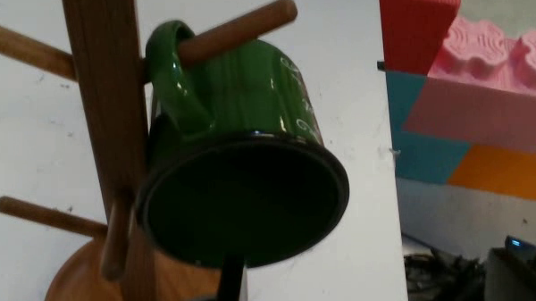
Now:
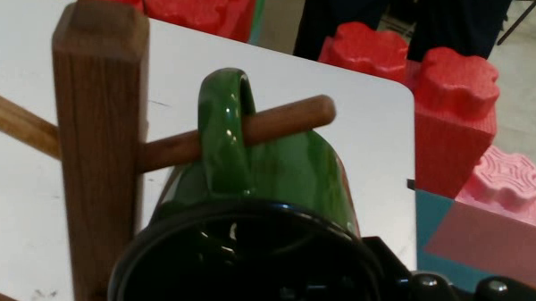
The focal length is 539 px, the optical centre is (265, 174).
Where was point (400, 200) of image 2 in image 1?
[372, 82]
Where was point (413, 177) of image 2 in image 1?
[382, 59]
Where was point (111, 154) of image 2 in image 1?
[119, 70]
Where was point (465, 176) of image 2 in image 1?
[435, 51]
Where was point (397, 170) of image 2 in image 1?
[367, 54]
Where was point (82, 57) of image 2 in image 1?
out of view
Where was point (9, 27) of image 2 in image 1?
out of view
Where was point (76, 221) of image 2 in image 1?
[97, 131]
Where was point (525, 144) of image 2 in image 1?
[494, 10]
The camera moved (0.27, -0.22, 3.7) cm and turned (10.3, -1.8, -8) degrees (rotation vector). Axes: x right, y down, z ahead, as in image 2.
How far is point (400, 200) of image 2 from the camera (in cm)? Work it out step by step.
Same point in image 1: (372, 82)
Lens distortion: small
Corrected for the turn = (372, 82) rotated by (-10.3, 1.8, 8) degrees = (393, 196)
Parallax in x = 393 − 400 = -7 px, too small to triangulate
Depth by eye ≈ 55.2 cm
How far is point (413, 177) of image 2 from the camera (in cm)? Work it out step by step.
Same point in image 1: (382, 59)
Lens distortion: small
Corrected for the turn = (382, 59) rotated by (-10.3, 1.8, 8) degrees = (405, 175)
Parallax in x = 405 − 413 = -8 px, too small to triangulate
Depth by eye ≈ 57.9 cm
